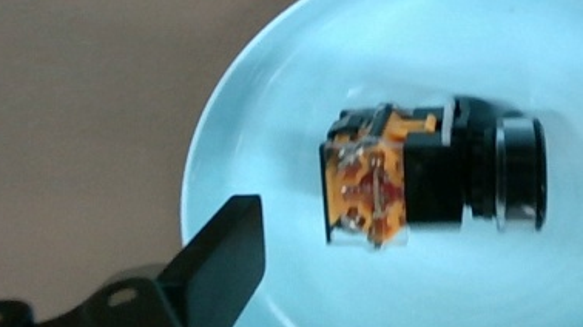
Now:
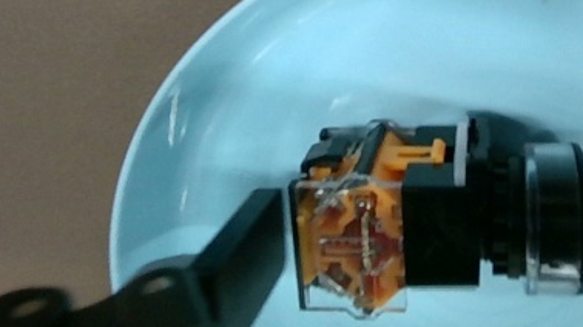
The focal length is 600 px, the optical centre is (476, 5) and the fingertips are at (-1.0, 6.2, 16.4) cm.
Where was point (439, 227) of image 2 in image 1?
[431, 178]
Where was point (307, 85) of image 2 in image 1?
[331, 75]
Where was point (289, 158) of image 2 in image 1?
[317, 129]
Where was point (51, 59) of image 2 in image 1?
[135, 58]
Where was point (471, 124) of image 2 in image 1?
[456, 104]
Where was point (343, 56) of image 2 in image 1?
[358, 54]
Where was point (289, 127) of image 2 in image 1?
[317, 107]
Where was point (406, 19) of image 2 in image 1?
[407, 25]
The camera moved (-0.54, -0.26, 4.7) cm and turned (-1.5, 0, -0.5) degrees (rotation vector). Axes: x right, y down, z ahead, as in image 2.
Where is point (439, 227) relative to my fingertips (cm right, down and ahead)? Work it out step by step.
Same point in image 1: (431, 178)
Lens distortion: small
With the camera's turn undone = (431, 178) rotated by (1.5, 0, 0.5) degrees = (430, 161)
Shift in y = 161 - 227 = -66 px
Pixels from centre = 161 - 5 = 156 px
Depth = (focal length * move down - pixels from centre * move ahead) / shift = (600 * (-0.26) - 156 * 4.7) / (-66) = (-156 - 733.2) / (-66) = -889.2 / (-66) = 13.5 cm
Right of the camera = (x - centre x) * depth / focal length = (439 - 476) * 13.5 / 600 = -0.8 cm
Down from the camera = (y - centre y) * depth / focal length = (227 - 5) * 13.5 / 600 = 5.0 cm
Offset = (right, down, depth) - fingertips = (-0.8, 5.0, 13.5) - (-1.0, 6.2, 16.4) = (0.2, -1.2, -2.9) cm
Is that point where the fingertips would close? maybe
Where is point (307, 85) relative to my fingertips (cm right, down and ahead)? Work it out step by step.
Same point in image 1: (331, 75)
Lens distortion: small
With the camera's turn undone = (331, 75) rotated by (1.5, 0, 0.5) degrees = (331, 58)
Shift in y = 58 - 85 = -27 px
Pixels from centre = 58 - 5 = 53 px
Depth = (focal length * move down - pixels from centre * move ahead) / shift = (600 * (-0.26) - 53 * 4.7) / (-27) = (-156 - 249.1) / (-27) = -405.1 / (-27) = 15.0 cm
Right of the camera = (x - centre x) * depth / focal length = (307 - 476) * 15.0 / 600 = -4.2 cm
Down from the camera = (y - centre y) * depth / focal length = (85 - 5) * 15.0 / 600 = 2.0 cm
Offset = (right, down, depth) - fingertips = (-4.2, 2.0, 15.0) - (-1.0, 6.2, 16.4) = (-3.2, -4.2, -1.4) cm
Is that point where the fingertips would close? no
